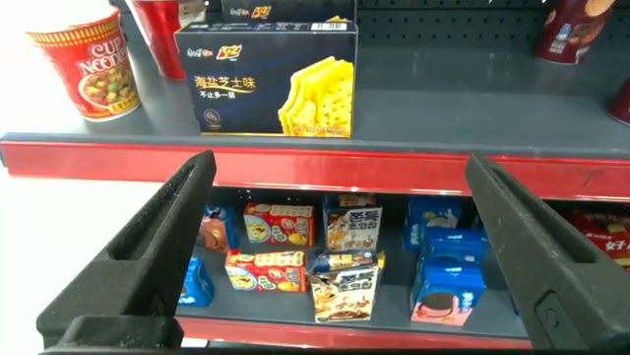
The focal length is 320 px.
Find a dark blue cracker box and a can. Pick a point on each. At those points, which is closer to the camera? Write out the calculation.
Dark blue cracker box: pixel (449, 285), depth: about 52.4 cm
Can: pixel (84, 49), depth: about 31.8 cm
Compare the depths: 31.8 < 52.4
Closer: can
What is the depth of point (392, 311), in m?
0.615
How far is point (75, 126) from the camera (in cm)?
35.6
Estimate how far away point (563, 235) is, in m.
0.084
